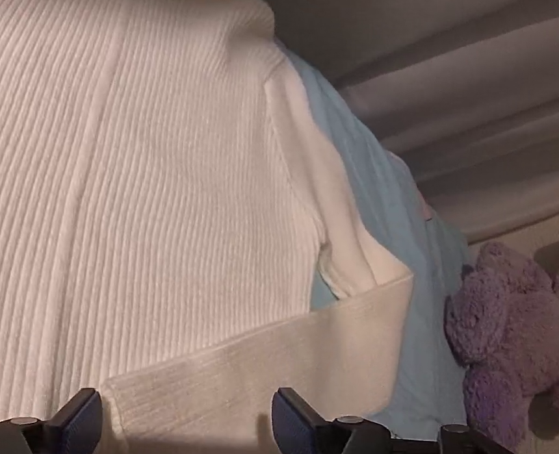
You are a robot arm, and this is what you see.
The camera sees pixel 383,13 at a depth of 19.7 inches.
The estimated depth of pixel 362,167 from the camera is 18.3 inches.
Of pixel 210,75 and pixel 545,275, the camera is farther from pixel 545,275.
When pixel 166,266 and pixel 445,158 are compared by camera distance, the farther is pixel 445,158.
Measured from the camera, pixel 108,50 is 8.0 inches away.
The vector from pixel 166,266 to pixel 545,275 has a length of 23.6 inches.
